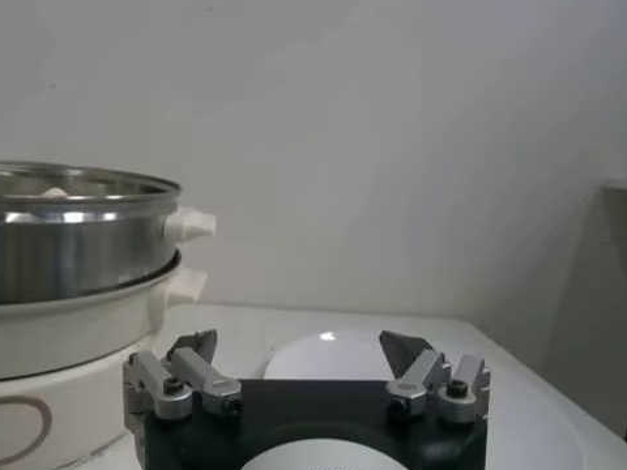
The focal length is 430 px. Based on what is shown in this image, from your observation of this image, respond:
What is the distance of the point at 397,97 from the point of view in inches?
27.89

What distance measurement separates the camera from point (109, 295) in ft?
1.025

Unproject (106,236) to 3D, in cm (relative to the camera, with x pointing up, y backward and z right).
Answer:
(-0.1, -30.5, -15.4)

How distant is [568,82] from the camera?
0.759m

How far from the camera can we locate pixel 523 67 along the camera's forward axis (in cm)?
73.8

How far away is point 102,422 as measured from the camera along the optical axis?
336 millimetres

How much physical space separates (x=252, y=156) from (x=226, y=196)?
0.078m

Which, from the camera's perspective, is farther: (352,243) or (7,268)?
(352,243)

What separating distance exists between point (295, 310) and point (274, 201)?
19.3 cm

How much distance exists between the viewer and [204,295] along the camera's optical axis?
71.6 cm

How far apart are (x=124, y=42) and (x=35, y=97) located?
0.156 m

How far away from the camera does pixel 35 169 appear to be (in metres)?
0.474

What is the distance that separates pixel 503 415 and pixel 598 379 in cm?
56.2

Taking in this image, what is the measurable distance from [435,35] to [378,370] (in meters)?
0.525

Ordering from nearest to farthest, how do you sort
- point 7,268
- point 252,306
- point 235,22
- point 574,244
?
point 7,268 < point 235,22 < point 252,306 < point 574,244

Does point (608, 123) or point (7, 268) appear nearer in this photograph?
point (7, 268)

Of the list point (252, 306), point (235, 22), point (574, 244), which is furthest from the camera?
point (574, 244)

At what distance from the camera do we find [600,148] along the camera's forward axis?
796 millimetres

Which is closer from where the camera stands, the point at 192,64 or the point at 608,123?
the point at 192,64

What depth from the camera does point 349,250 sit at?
0.750 meters

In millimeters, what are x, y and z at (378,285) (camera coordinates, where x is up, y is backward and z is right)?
(-90, -774, 113)

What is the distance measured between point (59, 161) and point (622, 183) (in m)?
0.951

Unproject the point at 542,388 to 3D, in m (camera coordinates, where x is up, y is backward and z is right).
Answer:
(-0.204, -0.587, 0.303)
